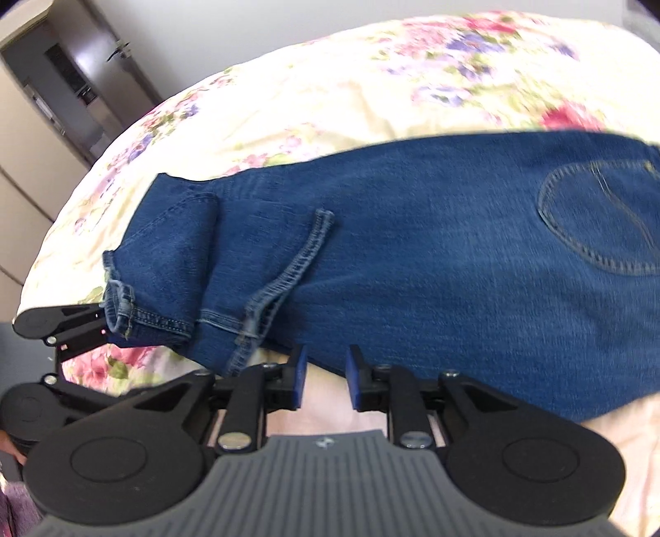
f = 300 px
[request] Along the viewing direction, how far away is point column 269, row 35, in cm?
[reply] ~146.2 cm
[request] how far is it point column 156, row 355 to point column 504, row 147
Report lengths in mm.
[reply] ~388 mm
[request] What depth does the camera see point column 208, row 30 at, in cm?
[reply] ~145.7 cm
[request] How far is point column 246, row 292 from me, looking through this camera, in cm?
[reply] ~24.6 cm
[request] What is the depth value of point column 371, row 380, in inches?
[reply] ~3.8 in
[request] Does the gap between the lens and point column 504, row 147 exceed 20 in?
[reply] nope
